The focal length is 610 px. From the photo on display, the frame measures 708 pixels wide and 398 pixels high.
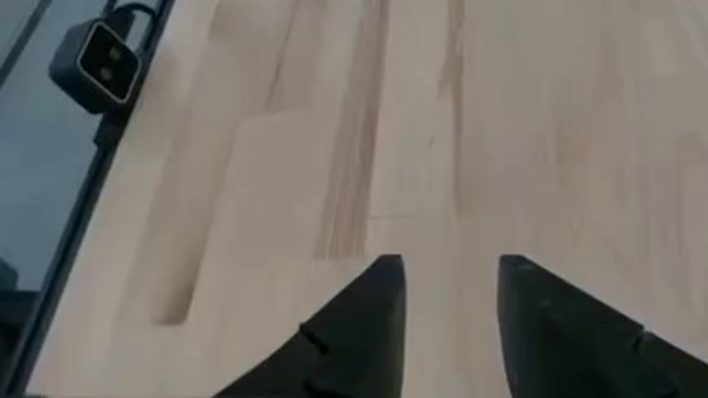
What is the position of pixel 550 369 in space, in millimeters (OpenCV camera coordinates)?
(26, 22, 79)

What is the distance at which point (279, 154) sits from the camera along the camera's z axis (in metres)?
0.349

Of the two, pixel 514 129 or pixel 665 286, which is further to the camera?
pixel 514 129

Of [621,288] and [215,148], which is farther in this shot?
[215,148]

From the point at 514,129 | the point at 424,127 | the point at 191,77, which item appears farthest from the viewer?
the point at 191,77

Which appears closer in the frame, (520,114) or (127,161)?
(520,114)

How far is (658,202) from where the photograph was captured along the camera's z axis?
0.255 m

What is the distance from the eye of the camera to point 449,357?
25.7 centimetres

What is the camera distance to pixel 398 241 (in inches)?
11.55

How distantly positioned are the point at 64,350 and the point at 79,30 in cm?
20.0

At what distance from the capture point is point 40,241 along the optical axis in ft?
5.503

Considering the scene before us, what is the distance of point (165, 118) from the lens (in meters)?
0.403

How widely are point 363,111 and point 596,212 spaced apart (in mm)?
141

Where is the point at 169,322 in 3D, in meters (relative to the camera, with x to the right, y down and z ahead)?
(-0.095, 0.063, 0.320)

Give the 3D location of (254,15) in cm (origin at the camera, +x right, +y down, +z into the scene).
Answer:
(-6.9, -12.9, 42.6)

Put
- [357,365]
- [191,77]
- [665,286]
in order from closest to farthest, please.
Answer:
[357,365] < [665,286] < [191,77]

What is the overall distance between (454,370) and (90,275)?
221mm

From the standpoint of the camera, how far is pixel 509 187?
285 mm

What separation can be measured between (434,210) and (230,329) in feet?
0.381

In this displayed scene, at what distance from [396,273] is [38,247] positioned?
1791 millimetres

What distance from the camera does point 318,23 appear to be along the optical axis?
1.299ft

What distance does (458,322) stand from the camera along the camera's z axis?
262mm

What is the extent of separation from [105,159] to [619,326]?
385mm
